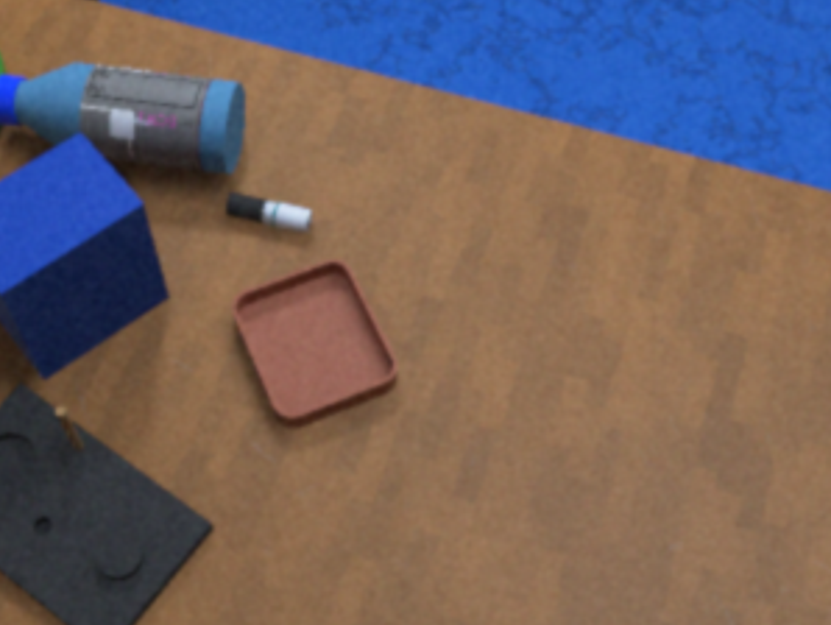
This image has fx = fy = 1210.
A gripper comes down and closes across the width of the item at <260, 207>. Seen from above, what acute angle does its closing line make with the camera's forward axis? 15 degrees
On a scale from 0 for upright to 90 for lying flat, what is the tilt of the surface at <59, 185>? 90 degrees
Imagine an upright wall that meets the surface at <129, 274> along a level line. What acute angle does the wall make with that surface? 0 degrees
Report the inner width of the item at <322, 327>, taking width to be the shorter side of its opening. 67mm
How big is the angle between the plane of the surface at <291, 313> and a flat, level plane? 0 degrees
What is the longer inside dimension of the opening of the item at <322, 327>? 80mm
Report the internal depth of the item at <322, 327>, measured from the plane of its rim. 13mm
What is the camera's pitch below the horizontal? 60 degrees
